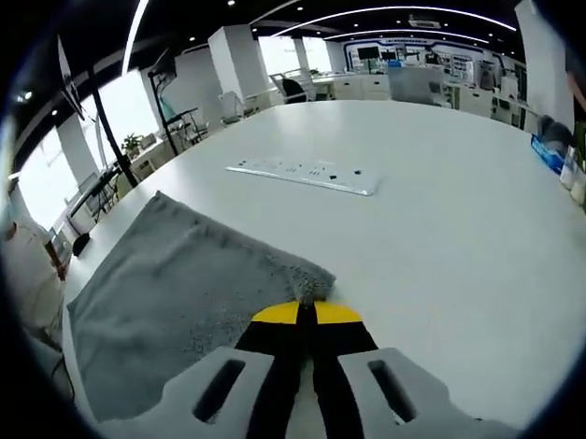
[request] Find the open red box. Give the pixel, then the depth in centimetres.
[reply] Not found.
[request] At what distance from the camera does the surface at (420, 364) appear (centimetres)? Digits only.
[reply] 7.9
